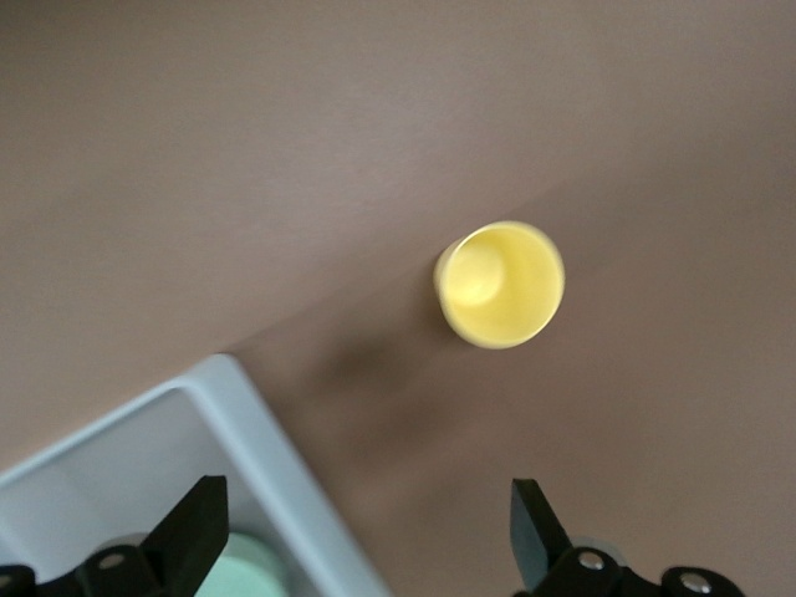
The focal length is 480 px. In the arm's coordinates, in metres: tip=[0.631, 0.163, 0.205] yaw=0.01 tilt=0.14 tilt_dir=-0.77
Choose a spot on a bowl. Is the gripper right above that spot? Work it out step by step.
Bowl: at (249, 565)
Where the gripper would land: (360, 335)
Error right in the image ~ -0.087 m
Error up in the image ~ -0.156 m
Image right, in the arm's axes = (cos(yaw), sin(yaw)) = (cos(0.01), sin(0.01)) = (1.000, 0.010)
Image up, in the arm's axes = (-sin(yaw), cos(yaw)) = (-0.010, 1.000)
Move = error right * image right + error up * image up = -0.087 * (1.000, 0.010) + (-0.156) * (-0.010, 1.000) = (-0.085, -0.157) m
Goal = tip + move = (0.631, 0.163) + (-0.085, -0.157) = (0.546, 0.006) m
Length of the move = sqrt((-0.085)**2 + (-0.157)**2) = 0.179 m
Lined up (within 0.02 m)? 0.179 >= 0.02, so no
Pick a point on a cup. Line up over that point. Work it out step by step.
Cup: at (501, 285)
Where the gripper would land: (360, 335)
Error right in the image ~ 0.108 m
Error up in the image ~ 0.036 m
Image right, in the arm's axes = (cos(yaw), sin(yaw)) = (cos(0.01), sin(0.01)) = (1.000, 0.010)
Image up, in the arm's axes = (-sin(yaw), cos(yaw)) = (-0.010, 1.000)
Move = error right * image right + error up * image up = 0.108 * (1.000, 0.010) + 0.036 * (-0.010, 1.000) = (0.108, 0.037) m
Goal = tip + move = (0.631, 0.163) + (0.108, 0.037) = (0.739, 0.200) m
Length of the move = sqrt(0.108**2 + 0.037**2) = 0.114 m
Already lined up (within 0.02 m)? 0.114 >= 0.02, so no
